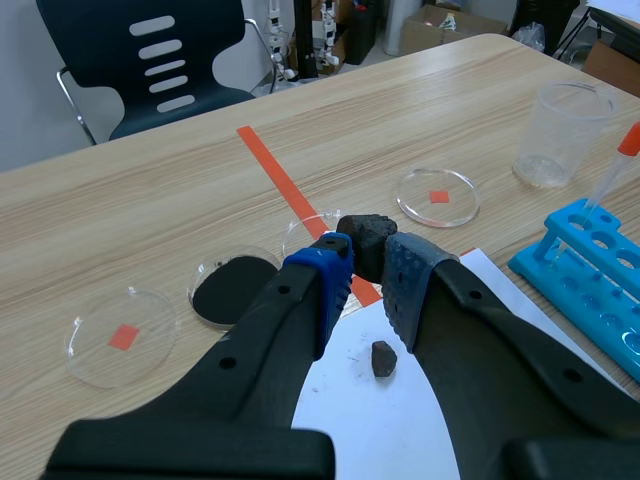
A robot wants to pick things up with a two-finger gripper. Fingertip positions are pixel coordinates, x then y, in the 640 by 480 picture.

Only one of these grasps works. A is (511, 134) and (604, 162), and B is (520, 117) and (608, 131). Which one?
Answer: B

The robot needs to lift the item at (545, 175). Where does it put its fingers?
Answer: [[522, 109], [610, 135]]

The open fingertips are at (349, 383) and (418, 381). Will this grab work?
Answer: No

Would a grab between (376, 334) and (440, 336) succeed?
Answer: No

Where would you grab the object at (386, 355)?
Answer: [[357, 361], [408, 362]]

